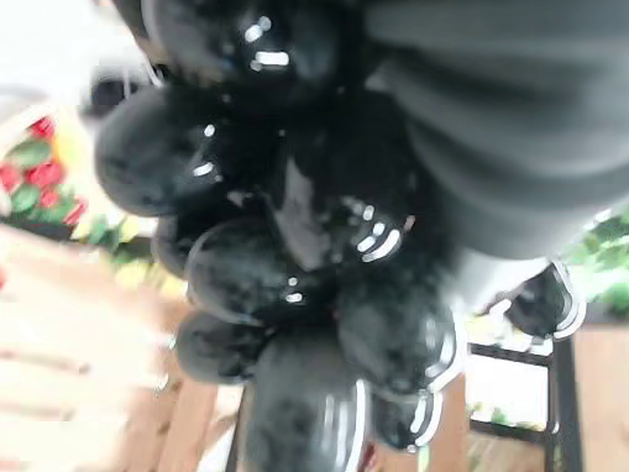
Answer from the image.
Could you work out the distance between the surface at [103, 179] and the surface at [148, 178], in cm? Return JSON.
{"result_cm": 1.1}
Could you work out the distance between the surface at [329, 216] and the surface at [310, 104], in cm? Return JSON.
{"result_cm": 2.0}
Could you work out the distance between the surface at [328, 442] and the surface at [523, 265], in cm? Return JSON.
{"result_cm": 4.8}
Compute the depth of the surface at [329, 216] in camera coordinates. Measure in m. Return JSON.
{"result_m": 0.064}
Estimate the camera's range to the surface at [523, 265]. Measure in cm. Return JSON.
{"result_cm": 7.1}
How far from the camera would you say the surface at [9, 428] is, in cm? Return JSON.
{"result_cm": 56.9}
